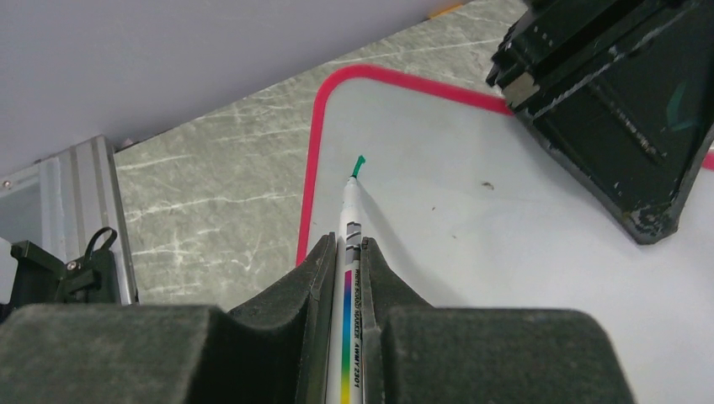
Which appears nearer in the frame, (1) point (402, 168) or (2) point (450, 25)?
(1) point (402, 168)

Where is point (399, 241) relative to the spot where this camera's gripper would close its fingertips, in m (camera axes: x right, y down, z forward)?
(0.024, 0.002, 0.034)

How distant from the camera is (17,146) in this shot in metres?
0.480

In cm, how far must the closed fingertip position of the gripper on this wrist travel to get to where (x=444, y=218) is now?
5.3

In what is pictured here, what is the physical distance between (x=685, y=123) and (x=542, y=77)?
0.173ft

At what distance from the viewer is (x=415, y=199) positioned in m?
0.178

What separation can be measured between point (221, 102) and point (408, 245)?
490mm

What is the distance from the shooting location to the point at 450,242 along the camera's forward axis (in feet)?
0.582

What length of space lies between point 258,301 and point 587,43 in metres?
0.118

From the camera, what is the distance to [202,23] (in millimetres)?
471

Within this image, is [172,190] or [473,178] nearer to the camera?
[473,178]

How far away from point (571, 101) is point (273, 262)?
1.120 feet

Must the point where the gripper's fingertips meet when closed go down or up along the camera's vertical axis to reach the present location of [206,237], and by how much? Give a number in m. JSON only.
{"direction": "down", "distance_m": 0.025}

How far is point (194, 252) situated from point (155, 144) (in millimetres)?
194

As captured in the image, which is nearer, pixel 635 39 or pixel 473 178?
pixel 635 39

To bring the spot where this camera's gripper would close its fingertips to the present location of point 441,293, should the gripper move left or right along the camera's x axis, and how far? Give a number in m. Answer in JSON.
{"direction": "right", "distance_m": 0.045}

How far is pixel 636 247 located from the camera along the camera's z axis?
159 mm

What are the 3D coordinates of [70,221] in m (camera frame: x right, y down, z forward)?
(-0.367, 0.027, 0.452)

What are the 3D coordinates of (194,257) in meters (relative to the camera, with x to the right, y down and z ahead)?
(-0.193, 0.065, 0.414)

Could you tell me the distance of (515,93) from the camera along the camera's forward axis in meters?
0.113

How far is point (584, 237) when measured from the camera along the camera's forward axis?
0.531 feet

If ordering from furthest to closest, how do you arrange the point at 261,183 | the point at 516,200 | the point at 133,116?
the point at 133,116, the point at 261,183, the point at 516,200

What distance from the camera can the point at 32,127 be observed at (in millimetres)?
470

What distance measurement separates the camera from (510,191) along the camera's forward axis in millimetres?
163

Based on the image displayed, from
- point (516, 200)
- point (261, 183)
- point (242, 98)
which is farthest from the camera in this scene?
point (242, 98)

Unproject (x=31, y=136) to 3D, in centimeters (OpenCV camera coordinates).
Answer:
(-44.0, -8.4, 47.8)

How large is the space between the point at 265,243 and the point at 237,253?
0.033 meters
